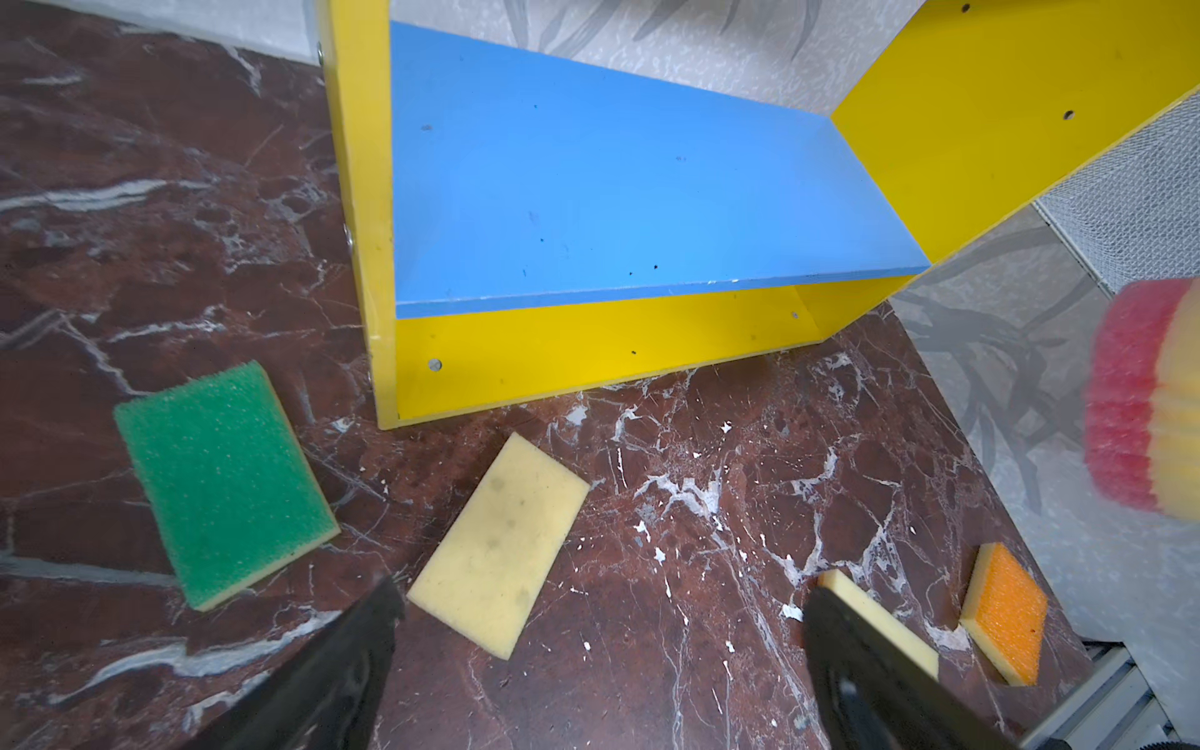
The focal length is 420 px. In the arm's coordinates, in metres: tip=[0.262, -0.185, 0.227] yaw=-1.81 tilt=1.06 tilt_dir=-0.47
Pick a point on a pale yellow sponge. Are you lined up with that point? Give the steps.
Pale yellow sponge: at (477, 587)
Spot straight below the gripper: (469, 636)
Gap right in the picture ≈ 0.001 m
Gap up in the picture ≈ 0.025 m
Picture right, in the arm's axes = (cos(yaw), sin(yaw)) = (cos(-1.81), sin(-1.81)) = (-0.237, -0.972)
Picture up, in the arm's axes = (-sin(yaw), cos(yaw)) = (0.972, -0.237)
Move = gap right × picture right + gap up × picture up = 0.001 × (-0.237, -0.972) + 0.025 × (0.972, -0.237) = (0.024, -0.007) m
New position = tip + move = (0.262, -0.185) + (0.024, -0.007) = (0.286, -0.192) m
Length of the move = √(0.024² + (-0.007)²) = 0.025 m
Lined up (within 0.02 m)? 0.025 ≥ 0.02, so no
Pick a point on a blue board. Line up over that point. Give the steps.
Blue board: at (585, 183)
Spot straight below the gripper: (469, 636)
Gap right in the picture ≈ 0.021 m
Gap up in the picture ≈ 0.232 m
Picture right, in the arm's axes = (cos(yaw), sin(yaw)) = (cos(-1.81), sin(-1.81)) = (-0.237, -0.972)
Picture up, in the arm's axes = (-sin(yaw), cos(yaw)) = (0.972, -0.237)
Move = gap right × picture right + gap up × picture up = 0.021 × (-0.237, -0.972) + 0.232 × (0.972, -0.237) = (0.221, -0.075) m
New position = tip + move = (0.262, -0.185) + (0.221, -0.075) = (0.483, -0.260) m
Length of the move = √(0.221² + (-0.075)²) = 0.233 m
Lined up to begin with (within 0.02 m)? 0.233 ≥ 0.02, so no
